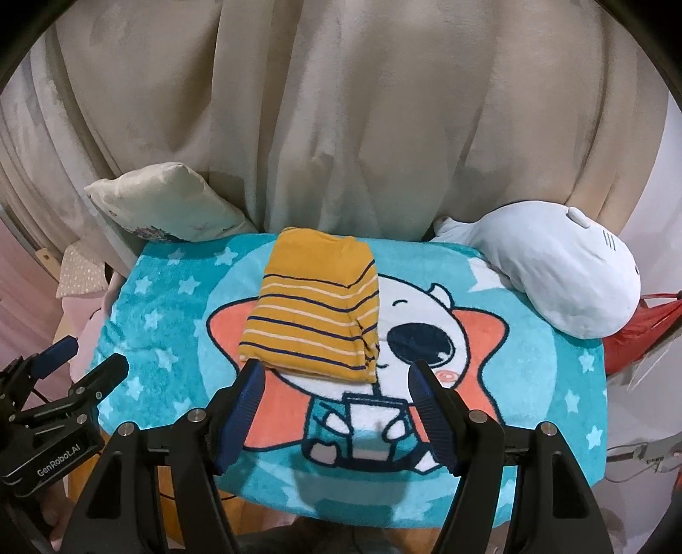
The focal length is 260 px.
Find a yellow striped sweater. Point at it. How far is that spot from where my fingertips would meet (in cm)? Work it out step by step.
Where the fingertips would meet: pixel (337, 365), depth ≈ 12.9 cm
Yellow striped sweater: pixel (313, 320), depth ≈ 37.6 cm
Ahead = object depth − fingertip depth = 37.6 − 12.9 = 24.7 cm
Right of the fingertips ≈ -3.2 cm
Down from the fingertips ≈ 0.2 cm
Straight-line distance = √(ahead² + right² + down²) = √(24.7² + (-3.2)² + 0.2²) = 24.9 cm
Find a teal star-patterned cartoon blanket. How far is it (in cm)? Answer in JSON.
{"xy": [342, 453], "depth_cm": 32.4}
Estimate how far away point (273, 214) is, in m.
0.562
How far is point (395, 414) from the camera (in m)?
0.348
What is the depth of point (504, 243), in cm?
39.5
